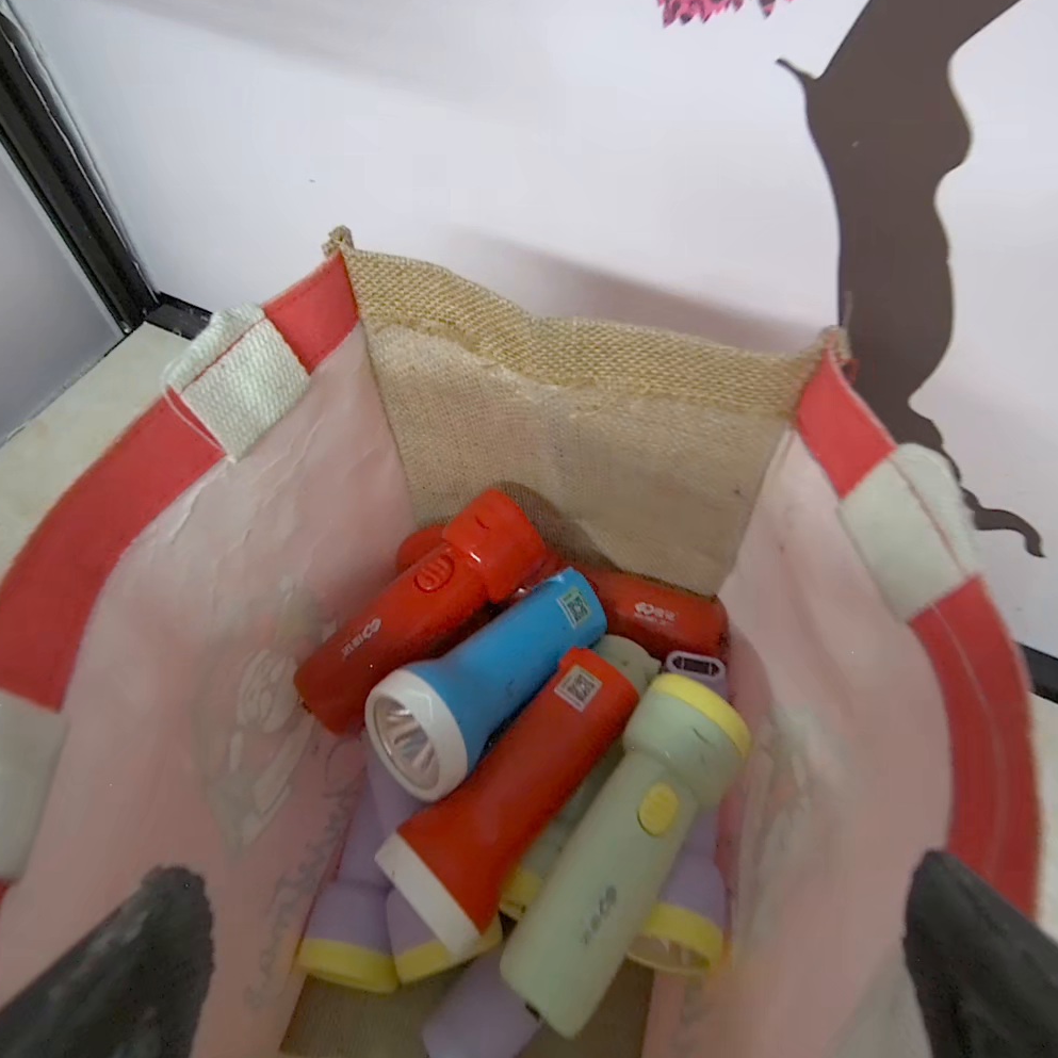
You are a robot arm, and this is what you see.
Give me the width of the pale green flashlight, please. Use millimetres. 37
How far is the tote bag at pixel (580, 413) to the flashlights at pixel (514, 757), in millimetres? 130
